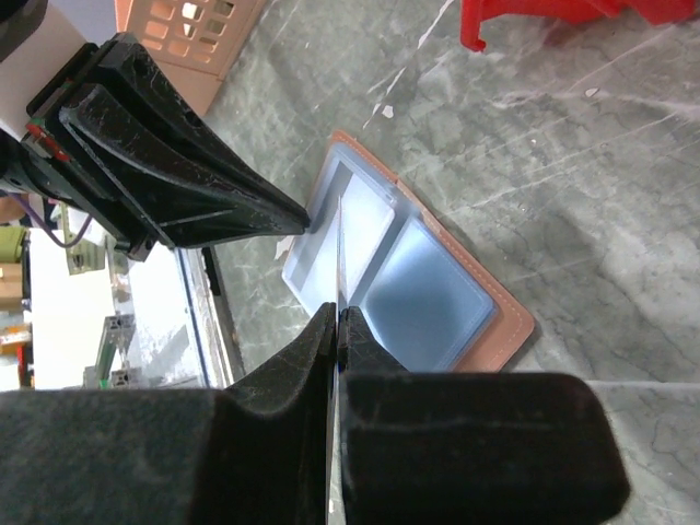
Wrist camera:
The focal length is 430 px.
Operator: depth of the surface at (174,31)
(Unit: inches)
Robot: Roughly 13.8 inches.
Operator: Identify the one closer to the camera: the surface at (637,103) or the surface at (46,179).
Robot: The surface at (637,103).
Operator: Given the surface at (444,299) and the surface at (380,233), return the one farther from the camera.
Robot: The surface at (380,233).
Operator: What is the depth value of the surface at (444,212)? (Unit: inches)
Robot: Roughly 7.8 inches.
Operator: How far into the scene is the surface at (643,487), counting from the camera? (Unit: inches)
Robot: Roughly 5.3 inches.
